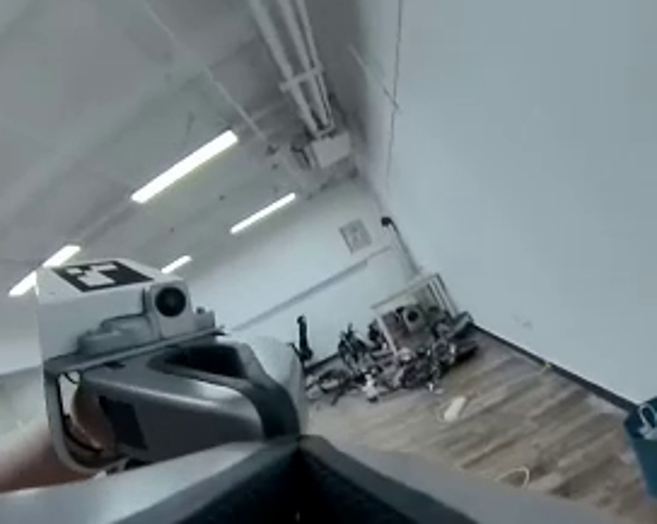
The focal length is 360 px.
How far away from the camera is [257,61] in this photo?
3655mm

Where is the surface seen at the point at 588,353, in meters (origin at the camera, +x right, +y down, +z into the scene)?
(1.370, 0.476, 1.696)

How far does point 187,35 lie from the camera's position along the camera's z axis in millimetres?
2919

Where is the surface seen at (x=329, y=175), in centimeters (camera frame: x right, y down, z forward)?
(3.1, -146.4, 604.0)

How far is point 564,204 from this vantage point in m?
1.377

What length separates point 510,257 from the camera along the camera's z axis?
2.243 metres

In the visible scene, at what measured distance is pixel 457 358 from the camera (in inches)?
145.24

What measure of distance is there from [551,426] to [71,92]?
14.724 feet

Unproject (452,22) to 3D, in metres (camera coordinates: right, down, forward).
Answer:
(0.557, -1.034, 1.395)

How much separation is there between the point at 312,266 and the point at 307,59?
3661mm

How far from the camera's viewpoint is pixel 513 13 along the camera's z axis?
40.24 inches

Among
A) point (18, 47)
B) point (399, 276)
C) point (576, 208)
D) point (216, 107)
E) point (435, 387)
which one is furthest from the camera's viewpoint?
point (399, 276)

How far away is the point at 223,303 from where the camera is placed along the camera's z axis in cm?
606.4

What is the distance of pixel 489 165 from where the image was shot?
6.185 feet

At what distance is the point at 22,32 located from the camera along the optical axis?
6.474 feet

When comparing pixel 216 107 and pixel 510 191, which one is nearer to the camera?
pixel 510 191

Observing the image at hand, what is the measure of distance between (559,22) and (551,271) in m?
1.260

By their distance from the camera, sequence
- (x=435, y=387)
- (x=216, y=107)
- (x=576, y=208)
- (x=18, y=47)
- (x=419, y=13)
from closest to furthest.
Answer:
(x=576, y=208) → (x=419, y=13) → (x=18, y=47) → (x=435, y=387) → (x=216, y=107)

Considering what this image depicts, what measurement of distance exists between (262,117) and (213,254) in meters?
2.670

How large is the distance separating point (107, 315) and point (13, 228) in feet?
16.813

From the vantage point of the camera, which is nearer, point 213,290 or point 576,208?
point 576,208

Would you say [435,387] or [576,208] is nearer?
[576,208]

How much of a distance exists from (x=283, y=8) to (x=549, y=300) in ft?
7.966
